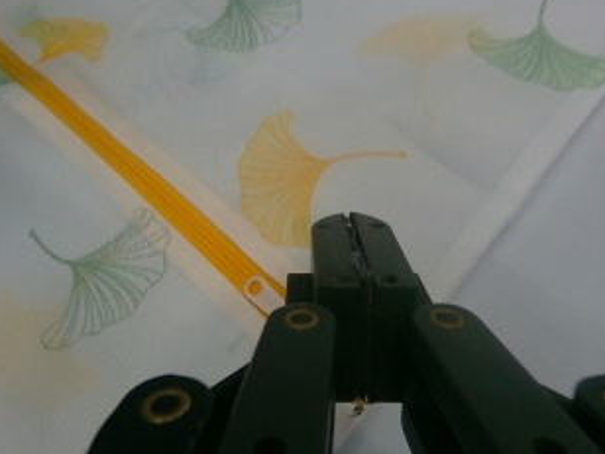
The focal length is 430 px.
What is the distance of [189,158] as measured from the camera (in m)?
0.172

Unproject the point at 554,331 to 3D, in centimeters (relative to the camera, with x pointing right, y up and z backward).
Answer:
(7.9, -3.3, -13.2)

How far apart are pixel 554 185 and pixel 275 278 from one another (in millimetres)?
104

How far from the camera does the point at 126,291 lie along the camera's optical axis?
0.504 ft

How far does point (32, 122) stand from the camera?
7.56 inches

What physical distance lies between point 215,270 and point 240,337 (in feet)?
0.084

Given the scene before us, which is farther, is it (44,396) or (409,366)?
(44,396)

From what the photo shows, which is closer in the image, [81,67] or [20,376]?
[20,376]

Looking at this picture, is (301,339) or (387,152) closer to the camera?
(301,339)

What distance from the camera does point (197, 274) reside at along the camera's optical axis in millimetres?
153

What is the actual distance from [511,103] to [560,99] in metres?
0.019

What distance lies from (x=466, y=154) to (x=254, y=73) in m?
0.095

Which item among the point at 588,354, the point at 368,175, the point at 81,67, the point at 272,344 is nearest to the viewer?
the point at 272,344

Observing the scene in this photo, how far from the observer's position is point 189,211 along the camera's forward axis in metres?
0.163

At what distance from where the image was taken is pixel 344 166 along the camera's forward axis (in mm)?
161

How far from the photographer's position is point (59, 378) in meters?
0.145

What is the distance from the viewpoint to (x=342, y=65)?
0.181 metres

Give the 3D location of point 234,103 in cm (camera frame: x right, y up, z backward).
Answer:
(-2.8, 5.2, -18.0)

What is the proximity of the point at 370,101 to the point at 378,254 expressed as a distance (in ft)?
0.360

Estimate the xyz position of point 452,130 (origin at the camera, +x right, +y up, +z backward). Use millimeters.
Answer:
(58, 37, -162)

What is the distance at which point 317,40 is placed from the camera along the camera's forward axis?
0.190m

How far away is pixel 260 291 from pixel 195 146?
67 mm

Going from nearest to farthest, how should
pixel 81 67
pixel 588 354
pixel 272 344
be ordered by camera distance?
1. pixel 272 344
2. pixel 588 354
3. pixel 81 67
